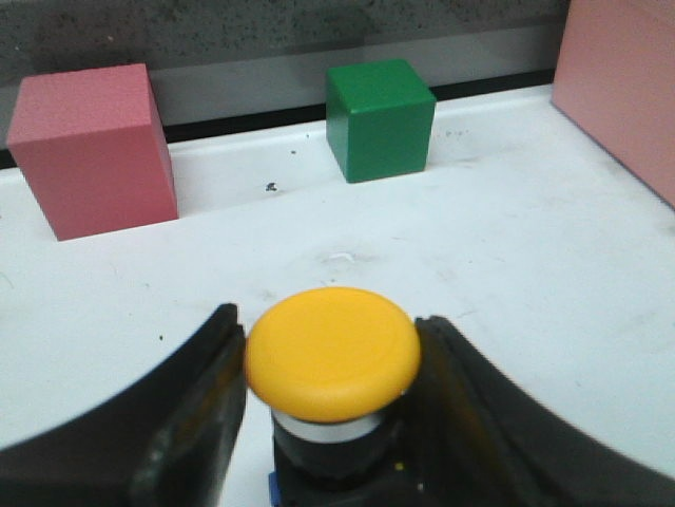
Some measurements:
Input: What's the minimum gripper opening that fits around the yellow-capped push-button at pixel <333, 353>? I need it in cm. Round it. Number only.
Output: 4
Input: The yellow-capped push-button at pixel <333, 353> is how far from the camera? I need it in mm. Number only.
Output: 105
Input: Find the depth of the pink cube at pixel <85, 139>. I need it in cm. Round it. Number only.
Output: 23
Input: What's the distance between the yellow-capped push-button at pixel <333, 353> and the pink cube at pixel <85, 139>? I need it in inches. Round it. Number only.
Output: 7
